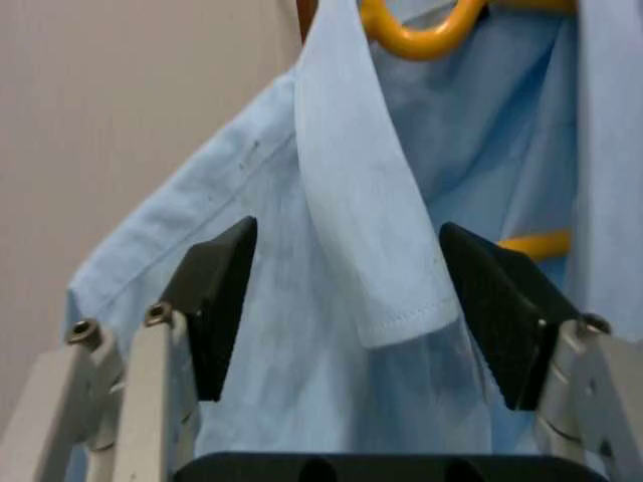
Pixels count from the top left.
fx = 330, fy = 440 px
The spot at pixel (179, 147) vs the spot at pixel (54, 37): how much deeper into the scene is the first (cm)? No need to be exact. roughly 13 cm
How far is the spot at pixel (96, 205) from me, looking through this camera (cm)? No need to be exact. roughly 50 cm
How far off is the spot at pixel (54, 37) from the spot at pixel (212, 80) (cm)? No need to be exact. roughly 25 cm
